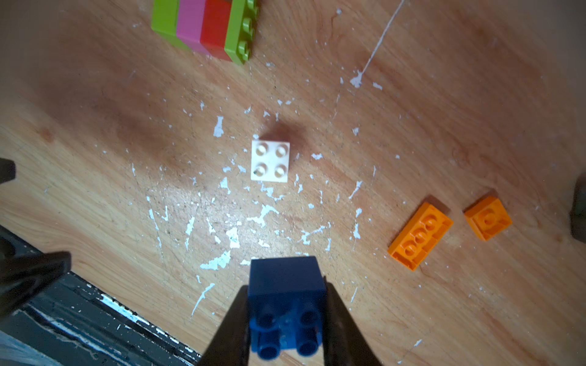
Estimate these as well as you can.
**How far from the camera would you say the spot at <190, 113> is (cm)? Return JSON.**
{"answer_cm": 20.3}

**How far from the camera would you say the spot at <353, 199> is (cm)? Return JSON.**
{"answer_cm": 21.9}

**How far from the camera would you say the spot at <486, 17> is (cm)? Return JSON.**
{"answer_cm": 18.7}

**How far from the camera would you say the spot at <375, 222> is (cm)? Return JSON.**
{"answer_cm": 22.4}

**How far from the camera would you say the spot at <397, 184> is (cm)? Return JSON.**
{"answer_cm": 21.6}

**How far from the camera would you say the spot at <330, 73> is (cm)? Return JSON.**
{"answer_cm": 19.6}

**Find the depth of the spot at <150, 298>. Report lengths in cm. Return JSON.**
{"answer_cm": 24.2}

